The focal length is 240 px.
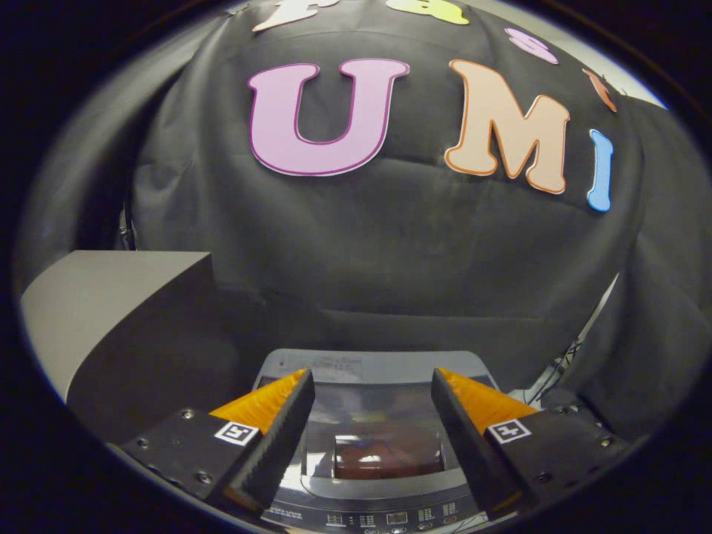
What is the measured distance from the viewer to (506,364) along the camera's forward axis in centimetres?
59.3

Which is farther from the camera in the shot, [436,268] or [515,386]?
[515,386]

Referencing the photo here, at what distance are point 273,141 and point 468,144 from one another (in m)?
0.349

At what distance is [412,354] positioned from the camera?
1.224 feet

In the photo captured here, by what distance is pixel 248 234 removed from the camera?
45.3 cm

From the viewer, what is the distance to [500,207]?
0.406 meters

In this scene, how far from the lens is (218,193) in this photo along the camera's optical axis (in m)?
0.416

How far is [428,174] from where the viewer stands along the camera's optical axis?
389mm

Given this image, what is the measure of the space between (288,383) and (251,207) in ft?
1.326

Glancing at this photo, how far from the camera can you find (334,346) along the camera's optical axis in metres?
0.565

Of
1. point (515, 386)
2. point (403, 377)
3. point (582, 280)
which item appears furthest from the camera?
point (515, 386)

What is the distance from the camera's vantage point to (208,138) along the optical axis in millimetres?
359

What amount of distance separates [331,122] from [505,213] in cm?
38.6

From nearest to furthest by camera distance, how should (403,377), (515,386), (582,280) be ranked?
(403,377) < (582,280) < (515,386)

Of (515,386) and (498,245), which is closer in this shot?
(498,245)

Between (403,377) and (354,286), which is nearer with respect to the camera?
(403,377)

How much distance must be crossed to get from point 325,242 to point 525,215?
416mm

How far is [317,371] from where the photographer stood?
33.8cm

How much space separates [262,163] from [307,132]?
10.3cm

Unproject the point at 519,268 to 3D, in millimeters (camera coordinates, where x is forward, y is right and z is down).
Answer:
(464, 369, 1)

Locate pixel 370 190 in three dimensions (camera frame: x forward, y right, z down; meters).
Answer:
(0.409, 0.023, -0.155)

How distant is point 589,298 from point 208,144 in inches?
43.42

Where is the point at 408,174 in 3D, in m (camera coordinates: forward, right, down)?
(0.391, 0.088, -0.187)
